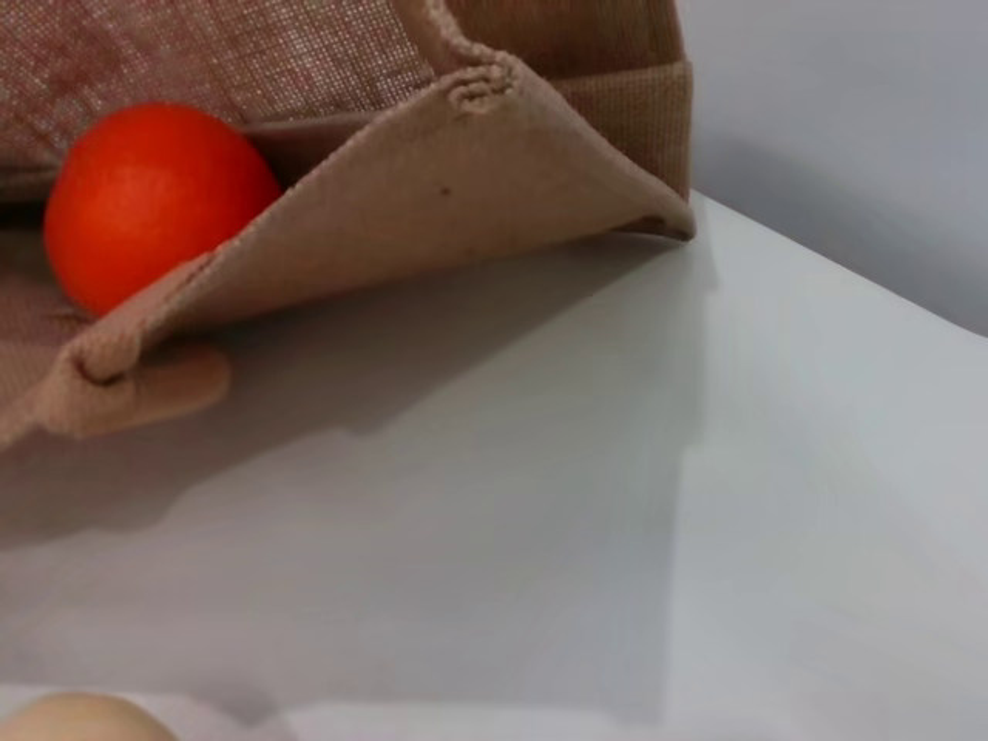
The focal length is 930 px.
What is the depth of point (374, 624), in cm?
25.7
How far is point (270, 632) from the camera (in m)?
0.258
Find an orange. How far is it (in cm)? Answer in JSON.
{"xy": [159, 184], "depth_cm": 29.3}
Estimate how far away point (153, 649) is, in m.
0.258
